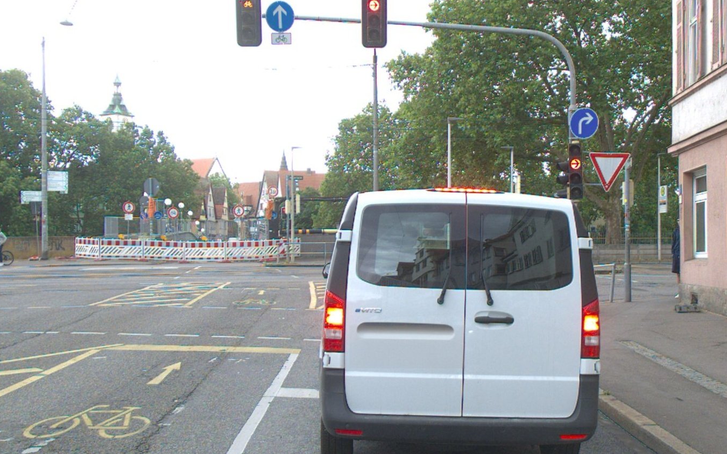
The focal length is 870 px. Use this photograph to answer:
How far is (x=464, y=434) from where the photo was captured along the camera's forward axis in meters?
5.30

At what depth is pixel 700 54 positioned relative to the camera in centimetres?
1709

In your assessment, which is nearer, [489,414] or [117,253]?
[489,414]

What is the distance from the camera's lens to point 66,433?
23.1 feet

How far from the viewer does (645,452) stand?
638cm

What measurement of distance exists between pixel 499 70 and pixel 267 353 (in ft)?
106

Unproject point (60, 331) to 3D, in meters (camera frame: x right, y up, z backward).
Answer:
(-4.66, -1.54, -13.67)

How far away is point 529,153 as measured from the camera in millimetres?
48620

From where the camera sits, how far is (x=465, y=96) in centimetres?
4235

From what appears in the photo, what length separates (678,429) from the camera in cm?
680

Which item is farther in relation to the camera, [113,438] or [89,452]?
[113,438]

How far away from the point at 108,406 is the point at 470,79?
39229 mm

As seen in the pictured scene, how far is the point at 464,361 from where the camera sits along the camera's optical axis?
5395mm

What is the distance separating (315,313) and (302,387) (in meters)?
7.84

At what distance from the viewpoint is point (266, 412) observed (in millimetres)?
7905

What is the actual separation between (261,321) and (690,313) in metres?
8.24

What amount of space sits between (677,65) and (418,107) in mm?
25205

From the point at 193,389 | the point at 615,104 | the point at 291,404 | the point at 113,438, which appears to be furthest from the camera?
the point at 615,104

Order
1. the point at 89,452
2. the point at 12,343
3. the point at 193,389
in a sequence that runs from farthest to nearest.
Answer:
the point at 12,343
the point at 193,389
the point at 89,452

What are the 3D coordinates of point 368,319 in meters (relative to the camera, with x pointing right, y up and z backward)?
(0.03, -0.55, -5.43)

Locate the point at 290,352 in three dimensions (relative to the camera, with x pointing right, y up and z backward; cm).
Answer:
(-99, -163, -1183)

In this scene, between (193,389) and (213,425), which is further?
(193,389)

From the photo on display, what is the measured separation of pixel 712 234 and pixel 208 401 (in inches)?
472
